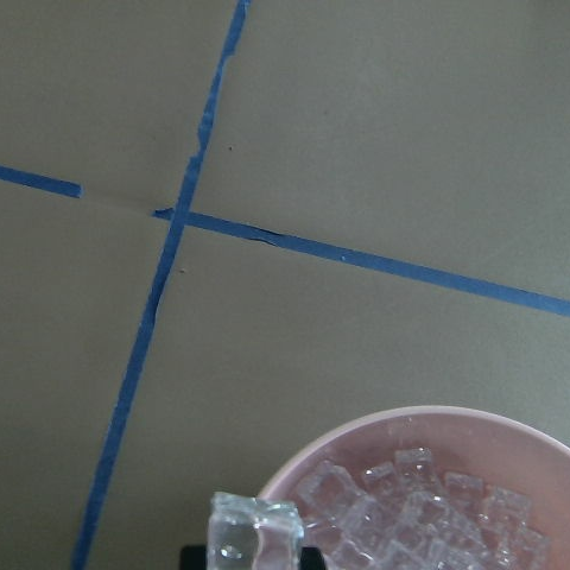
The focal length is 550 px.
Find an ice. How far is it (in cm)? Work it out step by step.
Pixel: (254, 533)
Edges: (208, 531), (302, 531)
Size in pixels = 302 - 208 = 94 px
Real size ≈ 2.6 cm
Distance from the camera = focal length × real size / size in pixels = 550 × 2.6 / 94 = 15.2 cm
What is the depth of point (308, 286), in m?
0.36
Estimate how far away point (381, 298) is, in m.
0.36
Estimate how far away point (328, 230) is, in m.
0.37
